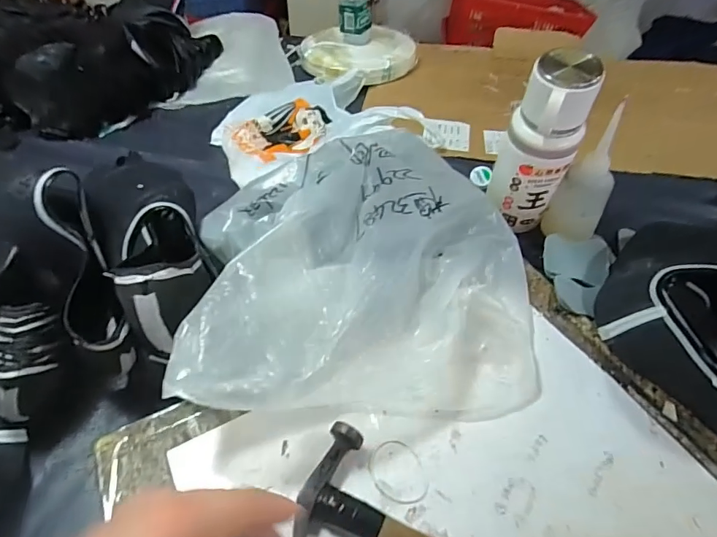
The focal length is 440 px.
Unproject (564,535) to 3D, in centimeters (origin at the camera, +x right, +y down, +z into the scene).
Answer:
(15.9, 20.6, 34.0)

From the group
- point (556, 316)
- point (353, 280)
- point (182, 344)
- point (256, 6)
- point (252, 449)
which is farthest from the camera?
point (256, 6)

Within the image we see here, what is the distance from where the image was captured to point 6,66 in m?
0.716

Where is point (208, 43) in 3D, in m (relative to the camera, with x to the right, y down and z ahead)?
(-0.305, -0.458, 0.896)

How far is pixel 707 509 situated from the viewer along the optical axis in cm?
35.0

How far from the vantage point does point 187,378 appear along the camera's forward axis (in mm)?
323

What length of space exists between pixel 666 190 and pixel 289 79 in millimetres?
669

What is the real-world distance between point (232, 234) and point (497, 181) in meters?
0.325

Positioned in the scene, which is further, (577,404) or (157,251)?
(157,251)

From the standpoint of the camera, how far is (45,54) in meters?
0.781

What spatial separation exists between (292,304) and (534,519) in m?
0.262

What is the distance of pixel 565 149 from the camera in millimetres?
470

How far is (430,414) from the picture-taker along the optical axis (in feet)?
1.322

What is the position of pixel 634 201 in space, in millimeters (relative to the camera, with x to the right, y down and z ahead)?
(418, -102, 668)

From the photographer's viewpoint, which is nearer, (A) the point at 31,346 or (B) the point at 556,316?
(A) the point at 31,346

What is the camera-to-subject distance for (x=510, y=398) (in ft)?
1.351

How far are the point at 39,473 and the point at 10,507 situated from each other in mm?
29

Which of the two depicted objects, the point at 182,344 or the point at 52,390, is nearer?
the point at 182,344

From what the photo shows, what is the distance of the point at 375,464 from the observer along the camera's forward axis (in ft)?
1.221

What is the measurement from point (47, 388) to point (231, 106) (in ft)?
1.863

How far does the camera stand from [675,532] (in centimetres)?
34.1

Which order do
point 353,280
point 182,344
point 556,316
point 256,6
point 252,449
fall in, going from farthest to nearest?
point 256,6, point 556,316, point 353,280, point 252,449, point 182,344

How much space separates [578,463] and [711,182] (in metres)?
0.514
